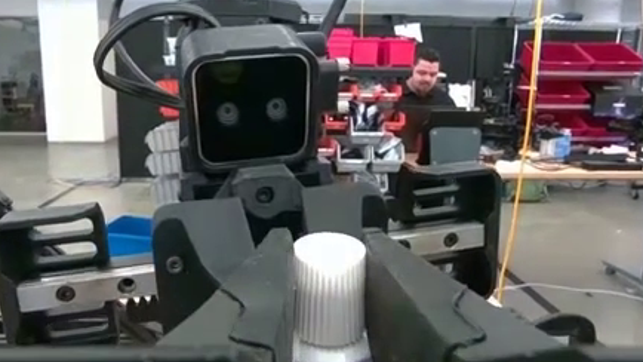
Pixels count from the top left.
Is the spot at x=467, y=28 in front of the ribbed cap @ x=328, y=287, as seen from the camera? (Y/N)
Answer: N
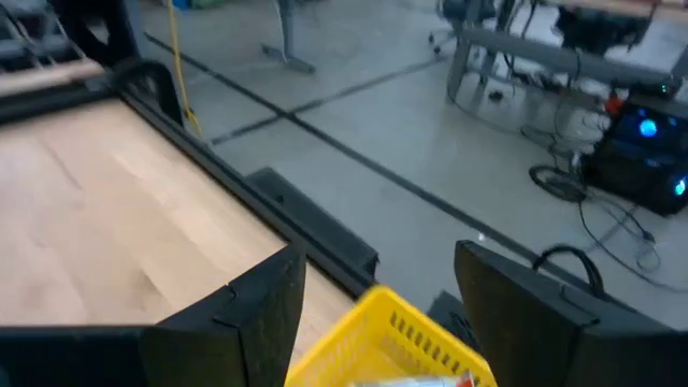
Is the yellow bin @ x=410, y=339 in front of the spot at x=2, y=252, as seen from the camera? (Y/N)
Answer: Y
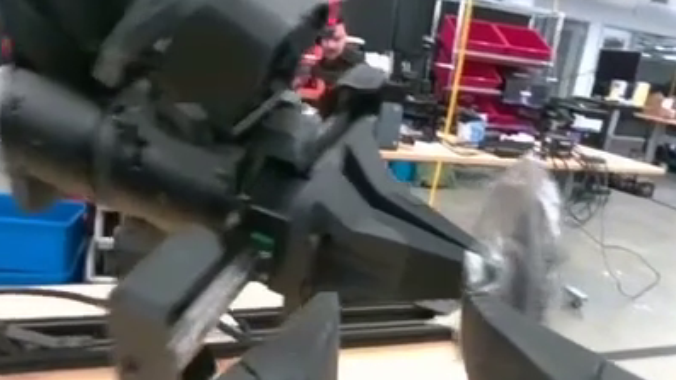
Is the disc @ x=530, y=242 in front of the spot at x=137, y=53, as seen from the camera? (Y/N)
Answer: Y
